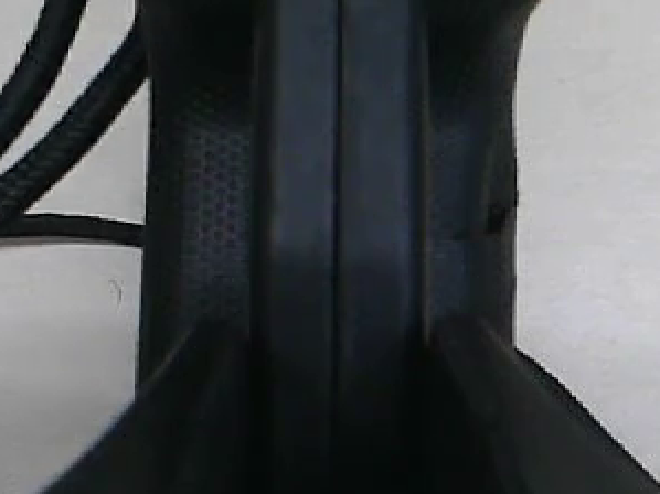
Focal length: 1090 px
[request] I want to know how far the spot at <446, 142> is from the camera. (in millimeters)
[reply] 147 mm
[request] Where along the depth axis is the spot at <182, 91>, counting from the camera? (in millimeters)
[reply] 143 mm
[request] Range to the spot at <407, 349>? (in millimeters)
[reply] 116 mm
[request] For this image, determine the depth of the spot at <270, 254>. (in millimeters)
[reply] 116 mm
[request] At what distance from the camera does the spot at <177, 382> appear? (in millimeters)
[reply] 100 mm
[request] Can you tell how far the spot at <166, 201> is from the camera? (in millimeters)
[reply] 143 mm
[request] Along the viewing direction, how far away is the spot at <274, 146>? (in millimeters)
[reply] 117 mm
